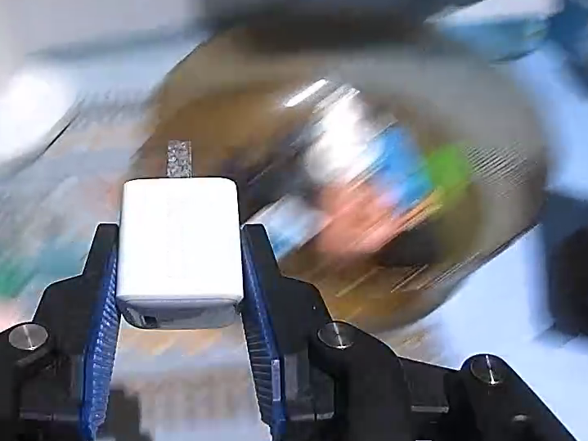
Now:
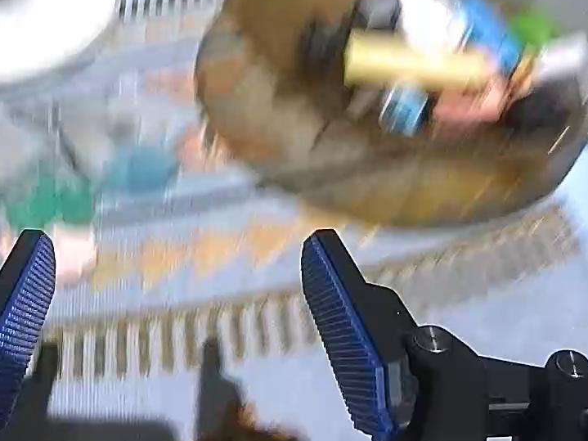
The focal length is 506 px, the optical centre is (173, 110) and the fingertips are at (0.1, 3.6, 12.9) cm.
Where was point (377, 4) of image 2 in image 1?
[302, 127]
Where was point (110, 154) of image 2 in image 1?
[46, 242]
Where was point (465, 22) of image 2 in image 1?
[375, 150]
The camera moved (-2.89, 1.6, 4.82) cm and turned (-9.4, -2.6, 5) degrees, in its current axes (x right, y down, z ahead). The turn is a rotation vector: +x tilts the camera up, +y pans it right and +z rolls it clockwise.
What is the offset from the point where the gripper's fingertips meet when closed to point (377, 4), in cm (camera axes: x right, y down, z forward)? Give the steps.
In image 1: (302, 127)
Lens distortion: too large to triangulate
Depth by eye ≈ 31.5 cm
Right of the camera ≈ 13.7 cm
Down from the camera ≈ -7.1 cm
From the fingertips = (right, down, depth) - fingertips = (13.7, -7.1, 31.5) - (0.1, 3.6, 12.9) = (13.6, -10.7, 18.6) cm
Would the fingertips close on that exact spot? no
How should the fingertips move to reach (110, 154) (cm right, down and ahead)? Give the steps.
In image 1: (46, 242)
Lens distortion: too large to triangulate
Depth by eye ≈ 29.8 cm
Right of the camera = (x - centre x) · depth / focal length = (110 - 173) · 29.8 / 506 = -3.7 cm
Down from the camera = (y - centre y) · depth / focal length = (154 - 110) · 29.8 / 506 = 2.6 cm
From the fingertips = (right, down, depth) - fingertips = (-3.7, 2.6, 29.8) - (0.1, 3.6, 12.9) = (-3.8, -1.0, 16.9) cm
Would the fingertips close on that exact spot? no
